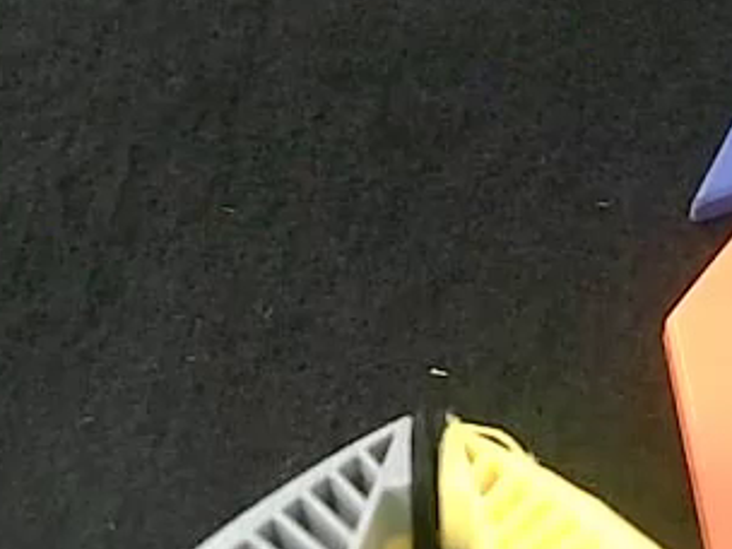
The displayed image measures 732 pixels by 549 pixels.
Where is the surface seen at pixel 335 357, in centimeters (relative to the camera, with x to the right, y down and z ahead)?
(-0.5, 1.5, 19.3)

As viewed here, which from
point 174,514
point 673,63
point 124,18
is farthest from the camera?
point 124,18

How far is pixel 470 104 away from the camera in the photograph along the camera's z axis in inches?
8.46

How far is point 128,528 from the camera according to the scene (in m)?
0.18

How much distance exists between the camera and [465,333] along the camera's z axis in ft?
0.63

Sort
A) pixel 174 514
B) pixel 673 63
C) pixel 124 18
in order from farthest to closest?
pixel 124 18
pixel 673 63
pixel 174 514

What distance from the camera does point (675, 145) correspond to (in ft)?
0.66

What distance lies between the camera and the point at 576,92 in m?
0.21

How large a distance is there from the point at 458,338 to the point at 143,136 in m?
0.08

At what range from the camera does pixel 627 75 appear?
8.34 inches

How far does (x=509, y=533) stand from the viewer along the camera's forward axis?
111mm

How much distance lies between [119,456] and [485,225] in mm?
75

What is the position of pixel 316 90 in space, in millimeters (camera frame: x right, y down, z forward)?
(-10, -37, 223)

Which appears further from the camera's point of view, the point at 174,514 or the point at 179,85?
the point at 179,85

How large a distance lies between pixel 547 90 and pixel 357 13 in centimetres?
4.6

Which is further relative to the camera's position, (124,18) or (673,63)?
(124,18)

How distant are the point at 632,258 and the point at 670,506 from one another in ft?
0.15

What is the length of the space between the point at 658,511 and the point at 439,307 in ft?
0.17

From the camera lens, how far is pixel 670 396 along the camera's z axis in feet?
0.58

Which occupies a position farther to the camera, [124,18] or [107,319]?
[124,18]

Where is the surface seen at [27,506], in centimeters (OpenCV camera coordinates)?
(-5.6, 3.9, 19.0)

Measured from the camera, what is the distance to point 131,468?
0.19 metres

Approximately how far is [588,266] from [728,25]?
0.06m
